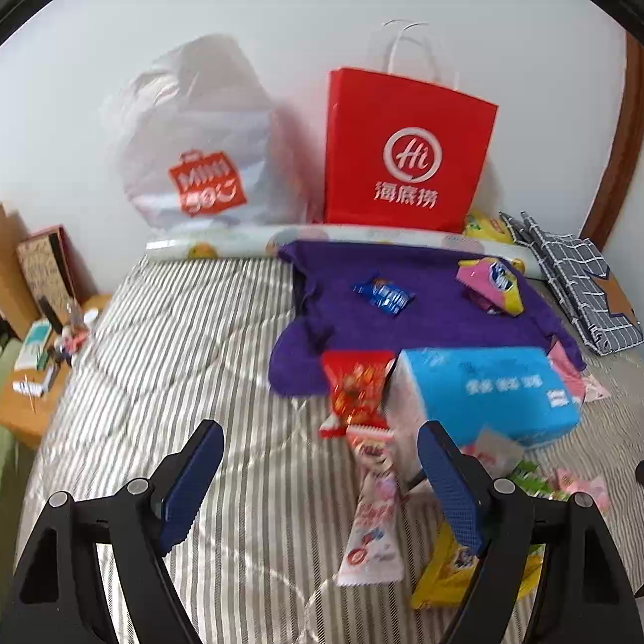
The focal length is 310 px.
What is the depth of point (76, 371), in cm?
24.6
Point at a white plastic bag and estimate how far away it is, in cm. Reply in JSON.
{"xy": [207, 144], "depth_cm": 28.7}
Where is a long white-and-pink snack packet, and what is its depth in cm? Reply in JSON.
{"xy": [371, 525], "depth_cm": 15.7}
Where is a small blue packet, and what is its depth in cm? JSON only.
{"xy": [383, 296], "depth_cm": 33.0}
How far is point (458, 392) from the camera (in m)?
0.192
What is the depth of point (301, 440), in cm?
22.6
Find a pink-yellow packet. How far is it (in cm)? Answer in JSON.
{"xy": [492, 285], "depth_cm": 31.3}
